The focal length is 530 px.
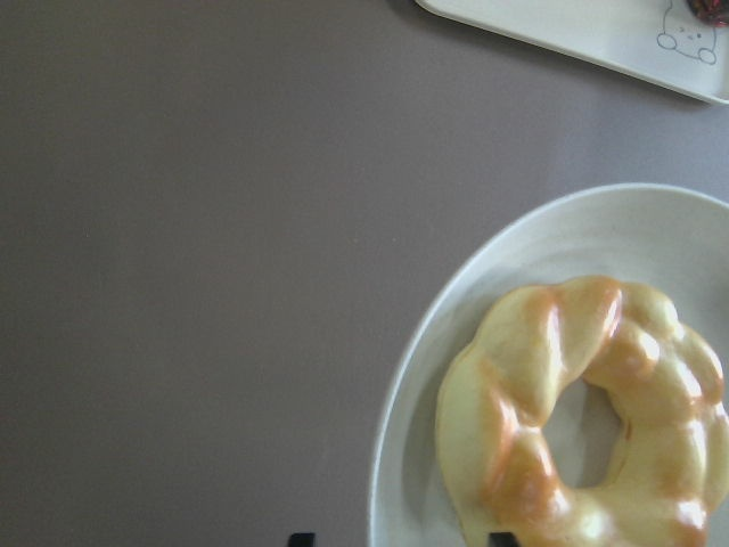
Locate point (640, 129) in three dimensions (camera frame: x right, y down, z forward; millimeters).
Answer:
(210, -112, 403)

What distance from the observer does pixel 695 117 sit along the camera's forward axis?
418 mm

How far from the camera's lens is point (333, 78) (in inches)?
13.21

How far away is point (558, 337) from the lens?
15.6cm

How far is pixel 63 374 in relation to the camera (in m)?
0.288

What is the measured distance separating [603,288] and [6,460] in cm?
30.3

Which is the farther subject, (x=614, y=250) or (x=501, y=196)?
(x=501, y=196)

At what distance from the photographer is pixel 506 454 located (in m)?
0.147

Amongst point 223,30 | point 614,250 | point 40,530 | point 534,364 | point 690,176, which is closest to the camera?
point 534,364

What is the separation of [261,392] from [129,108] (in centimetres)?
18.1

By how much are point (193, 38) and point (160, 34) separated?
1.8cm

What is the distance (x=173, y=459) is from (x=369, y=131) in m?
0.231

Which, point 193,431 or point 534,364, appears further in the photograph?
point 193,431

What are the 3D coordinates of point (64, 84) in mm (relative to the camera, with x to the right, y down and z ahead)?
(-166, -106, 292)

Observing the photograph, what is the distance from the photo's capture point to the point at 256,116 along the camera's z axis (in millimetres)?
321

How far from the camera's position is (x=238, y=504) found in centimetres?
31.2

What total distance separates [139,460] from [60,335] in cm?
8.2

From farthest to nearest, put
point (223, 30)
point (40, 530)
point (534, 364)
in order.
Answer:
point (223, 30) > point (40, 530) > point (534, 364)

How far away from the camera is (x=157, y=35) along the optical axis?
30.7 centimetres

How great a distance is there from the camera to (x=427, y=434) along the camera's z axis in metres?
0.162

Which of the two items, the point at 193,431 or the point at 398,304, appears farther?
the point at 398,304

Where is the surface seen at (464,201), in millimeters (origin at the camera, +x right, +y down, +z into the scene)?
(67, -51, 359)

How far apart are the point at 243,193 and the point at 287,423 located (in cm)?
14.1
